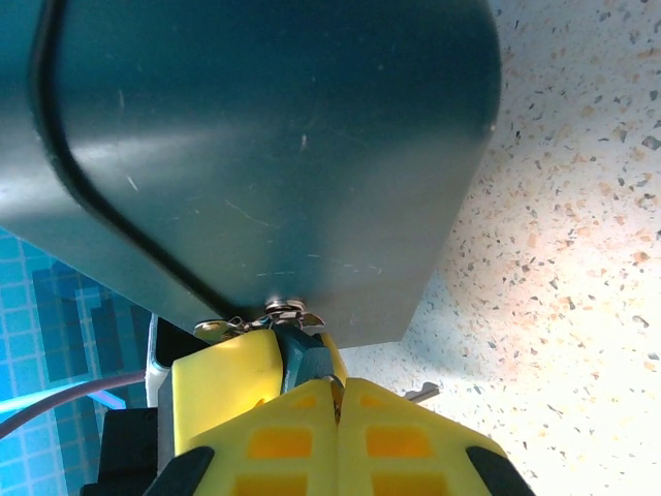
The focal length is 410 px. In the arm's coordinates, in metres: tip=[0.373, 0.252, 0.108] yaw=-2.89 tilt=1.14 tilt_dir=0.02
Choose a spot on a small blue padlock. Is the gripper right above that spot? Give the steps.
Small blue padlock: pixel (305, 357)
Where the gripper would land: (598, 324)
Error right in the image ≈ -0.012 m
Error up in the image ≈ 0.006 m, after correcting for the viewing angle (in raw pixels, the point is below the landing spot)
Image right, in the arm's axes = (cos(yaw), sin(yaw)) = (cos(-2.89), sin(-2.89)) = (-0.969, -0.249)
Image up, in the arm's axes = (-sin(yaw), cos(yaw)) = (0.249, -0.969)
Move = error right × image right + error up × image up = -0.012 × (-0.969, -0.249) + 0.006 × (0.249, -0.969) = (0.013, -0.003) m
Goal = tip + move = (0.373, 0.252) + (0.013, -0.003) = (0.386, 0.249) m
Length of the move = √(0.013² + (-0.003)²) = 0.013 m
Lined up (within 0.02 m)? 0.013 < 0.02, so yes
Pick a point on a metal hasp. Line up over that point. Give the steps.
Metal hasp: pixel (281, 306)
Where the gripper would land: (598, 324)
Error right in the image ≈ -0.027 m
Error up in the image ≈ 0.014 m
Image right, in the arm's axes = (cos(yaw), sin(yaw)) = (cos(-2.89), sin(-2.89)) = (-0.969, -0.249)
Image up, in the arm's axes = (-sin(yaw), cos(yaw)) = (0.249, -0.969)
Move = error right × image right + error up × image up = -0.027 × (-0.969, -0.249) + 0.014 × (0.249, -0.969) = (0.030, -0.007) m
Goal = tip + move = (0.373, 0.252) + (0.030, -0.007) = (0.403, 0.245) m
Length of the move = √(0.030² + (-0.007)²) = 0.031 m
Lined up before moving (within 0.02 m)? 0.031 ≥ 0.02, so no
